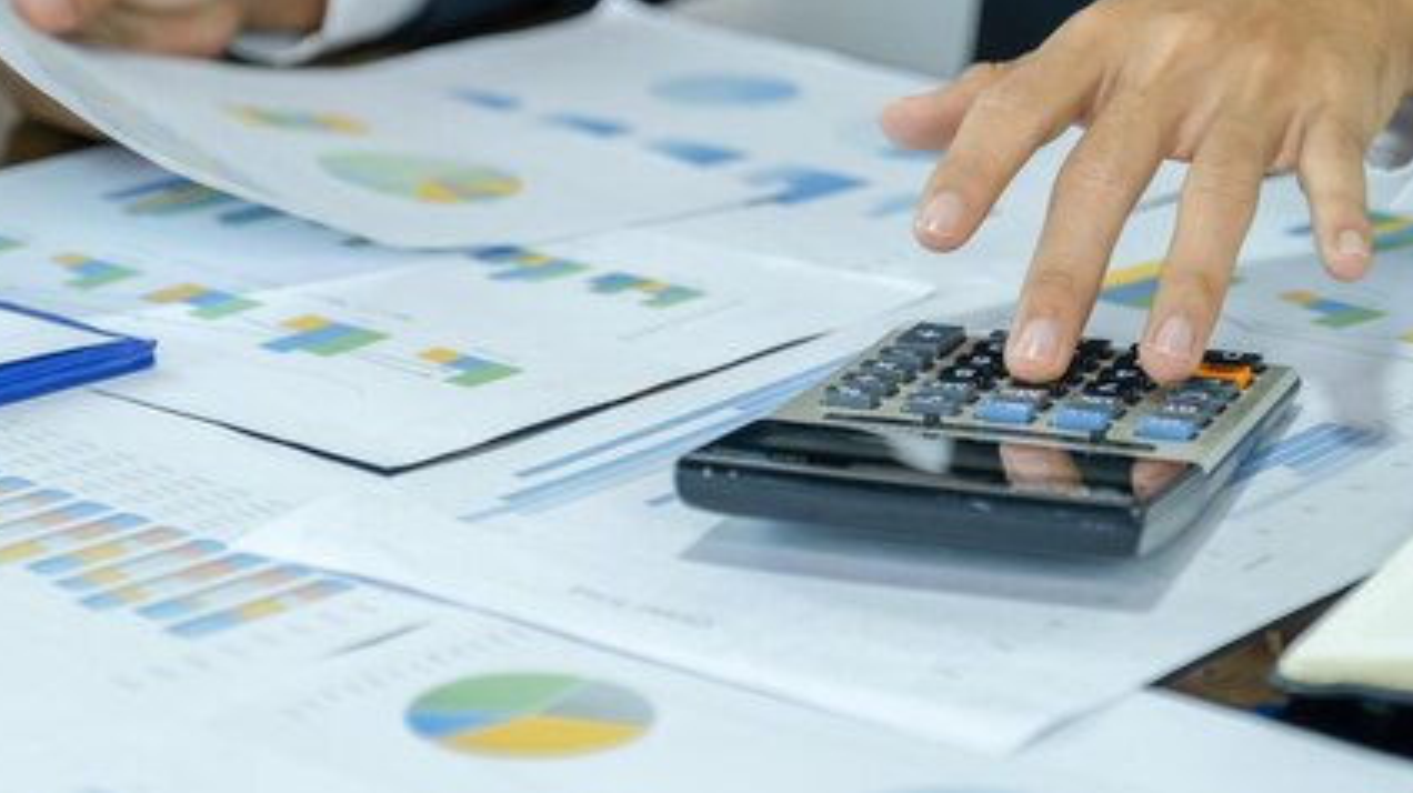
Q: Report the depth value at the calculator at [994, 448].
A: The depth is 1.017m.
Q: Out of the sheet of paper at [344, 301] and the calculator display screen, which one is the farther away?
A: The sheet of paper, I'd say.
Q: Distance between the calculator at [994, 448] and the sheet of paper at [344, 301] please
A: 0.263m or so.
